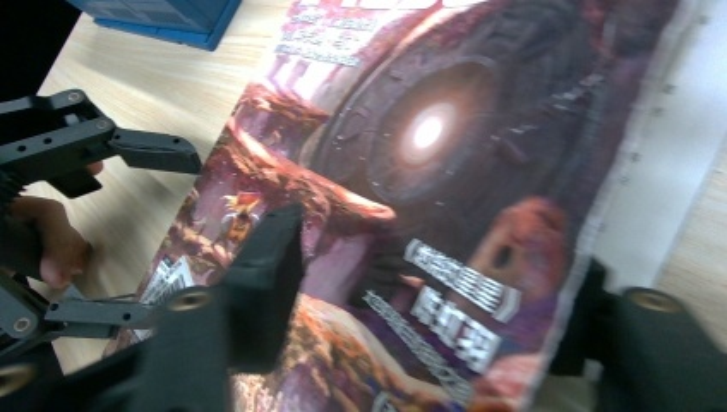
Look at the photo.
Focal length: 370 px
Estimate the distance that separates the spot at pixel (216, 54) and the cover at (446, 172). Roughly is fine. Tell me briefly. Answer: Best guess: 18cm.
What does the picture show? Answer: A magazine with a colourful fantasy-style cover lies on a light wooden surface, with black gripper parts in the foreground and another gripper and part of a hand at the left.
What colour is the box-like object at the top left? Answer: The object at the top left is blue.
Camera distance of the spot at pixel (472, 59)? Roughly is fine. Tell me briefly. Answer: Estimated at 13cm.
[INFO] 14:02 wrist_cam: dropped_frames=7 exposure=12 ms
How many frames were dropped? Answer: The log shows 7 dropped frames.
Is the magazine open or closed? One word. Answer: Closed
